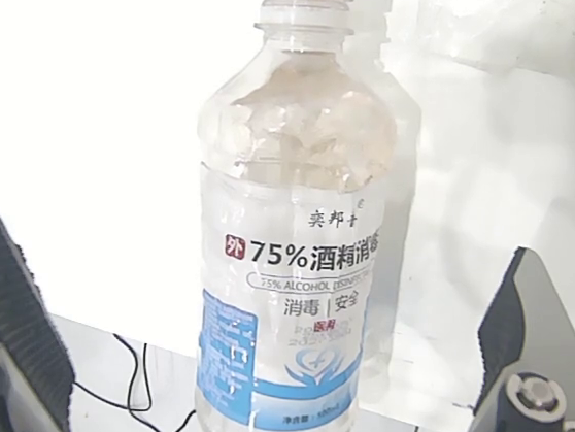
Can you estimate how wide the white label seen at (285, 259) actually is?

5.5 centimeters.

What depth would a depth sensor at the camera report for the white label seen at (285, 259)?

15.2 centimeters.

